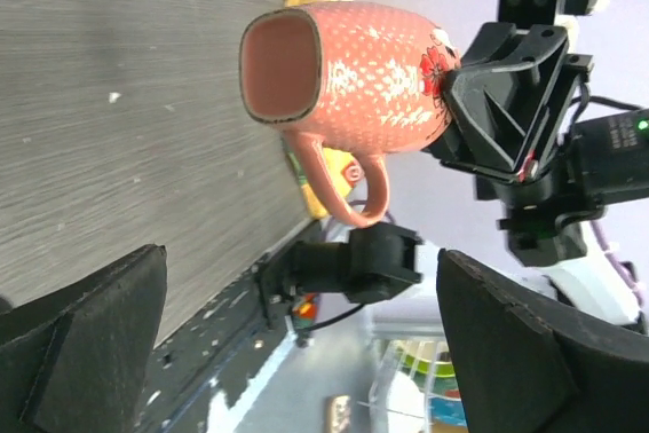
Confirm or deny: the mug is wider than 10 in. Write 1 for yes and 0 for no. 0
Please tell me the depth of the mug as seen from the camera. Use a full sentence. The mug sits 8.1 in from the camera.
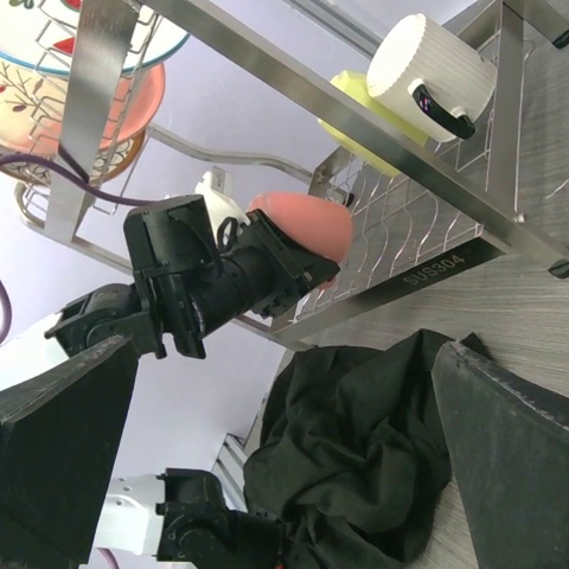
Please tell me the depth of the ribbed white mug as seen from the camera. Use a full sentence. The ribbed white mug sits 18.1 in from the camera.
